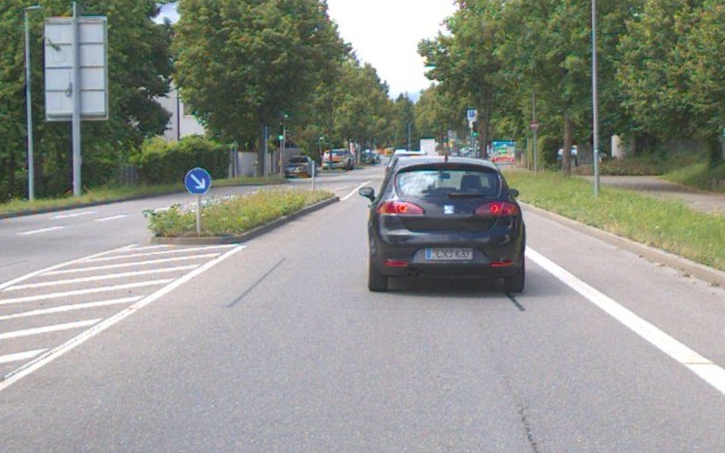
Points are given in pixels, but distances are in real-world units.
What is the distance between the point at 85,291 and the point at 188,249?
657 centimetres

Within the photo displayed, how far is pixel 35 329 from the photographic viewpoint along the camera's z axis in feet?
41.9

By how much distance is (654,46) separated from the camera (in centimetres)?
5887

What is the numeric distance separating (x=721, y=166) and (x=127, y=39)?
2525 cm

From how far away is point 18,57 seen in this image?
2136 inches

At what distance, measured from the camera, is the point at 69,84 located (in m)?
53.7

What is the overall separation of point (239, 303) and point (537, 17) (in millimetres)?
49533

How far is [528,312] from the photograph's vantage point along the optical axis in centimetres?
1414

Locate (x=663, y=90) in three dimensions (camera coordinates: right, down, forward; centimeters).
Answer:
(1169, -505, 5784)

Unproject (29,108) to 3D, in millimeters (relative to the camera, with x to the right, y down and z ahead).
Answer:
(-12632, -4291, 57483)

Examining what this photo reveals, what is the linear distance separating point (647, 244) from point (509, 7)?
41.7 metres

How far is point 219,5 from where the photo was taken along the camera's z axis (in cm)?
7937

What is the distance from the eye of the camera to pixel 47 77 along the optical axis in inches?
2119

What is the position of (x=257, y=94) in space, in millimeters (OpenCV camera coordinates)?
(-5463, -6565, 78125)

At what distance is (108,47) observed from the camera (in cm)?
5367

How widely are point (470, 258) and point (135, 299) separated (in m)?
3.43

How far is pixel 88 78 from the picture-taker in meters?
53.6
